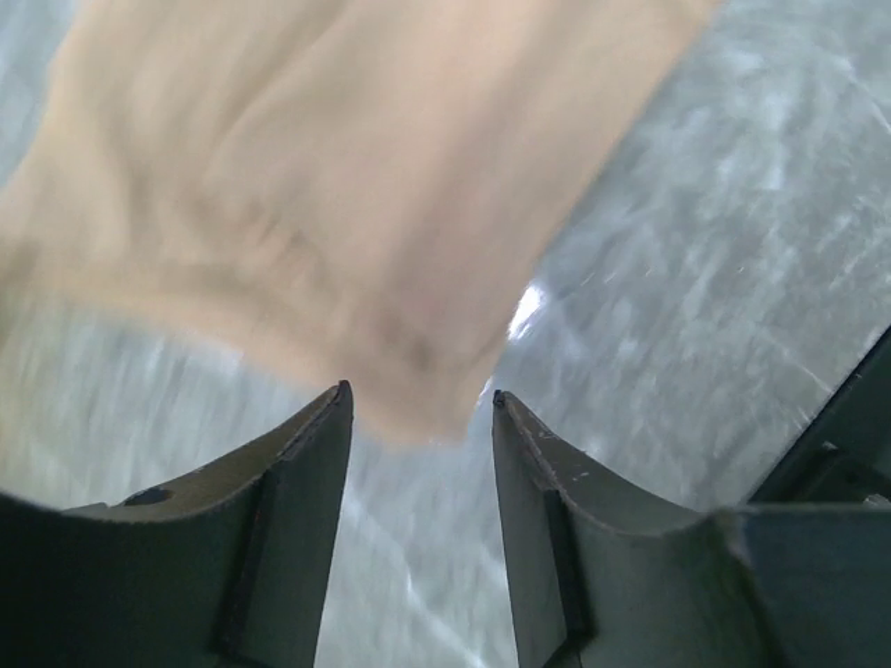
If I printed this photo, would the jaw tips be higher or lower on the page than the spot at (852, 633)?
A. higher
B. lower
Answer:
A
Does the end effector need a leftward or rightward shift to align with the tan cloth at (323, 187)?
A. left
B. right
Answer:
A
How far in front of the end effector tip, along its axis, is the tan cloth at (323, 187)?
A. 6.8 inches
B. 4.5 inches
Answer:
B
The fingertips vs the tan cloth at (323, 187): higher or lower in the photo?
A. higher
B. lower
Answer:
B
